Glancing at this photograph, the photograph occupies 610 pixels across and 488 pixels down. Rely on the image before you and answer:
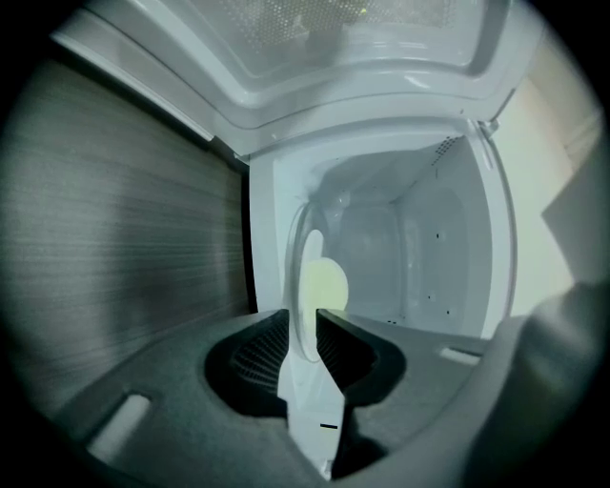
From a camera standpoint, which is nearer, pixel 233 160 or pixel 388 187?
pixel 233 160

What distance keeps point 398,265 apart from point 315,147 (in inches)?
13.06

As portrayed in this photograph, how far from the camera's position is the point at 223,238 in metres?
0.12

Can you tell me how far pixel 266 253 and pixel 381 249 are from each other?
307 mm

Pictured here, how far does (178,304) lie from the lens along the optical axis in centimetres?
7.4

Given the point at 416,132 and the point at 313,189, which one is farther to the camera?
the point at 313,189

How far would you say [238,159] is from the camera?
0.399 feet

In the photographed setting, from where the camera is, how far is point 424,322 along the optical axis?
8.06 inches

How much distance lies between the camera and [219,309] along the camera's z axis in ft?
0.34

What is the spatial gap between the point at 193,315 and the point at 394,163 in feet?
0.88

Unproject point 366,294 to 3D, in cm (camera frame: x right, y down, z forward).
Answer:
(15.7, 13.5, 33.9)

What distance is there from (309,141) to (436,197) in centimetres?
19.5

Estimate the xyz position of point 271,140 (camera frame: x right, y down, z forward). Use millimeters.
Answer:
(-29, -86, 105)

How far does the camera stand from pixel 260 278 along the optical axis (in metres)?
0.12

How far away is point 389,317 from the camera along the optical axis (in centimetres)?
30.0

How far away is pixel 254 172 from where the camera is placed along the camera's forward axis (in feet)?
0.42

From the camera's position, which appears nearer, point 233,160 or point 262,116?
point 262,116

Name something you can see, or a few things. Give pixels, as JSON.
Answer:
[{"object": "dish", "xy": [311, 278]}]
